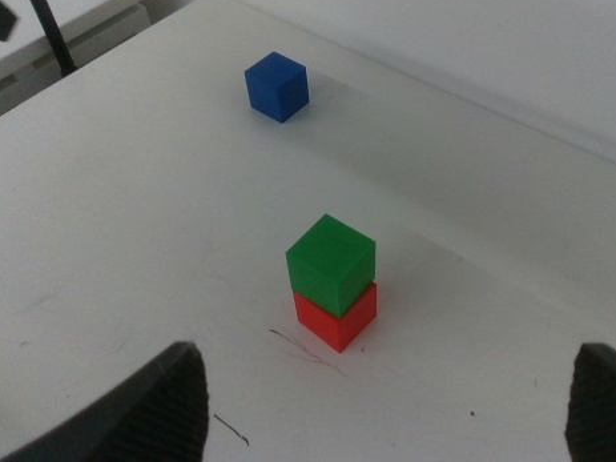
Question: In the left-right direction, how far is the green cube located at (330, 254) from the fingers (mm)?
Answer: Left 27 mm.

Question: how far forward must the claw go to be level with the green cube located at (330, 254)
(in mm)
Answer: 313 mm.

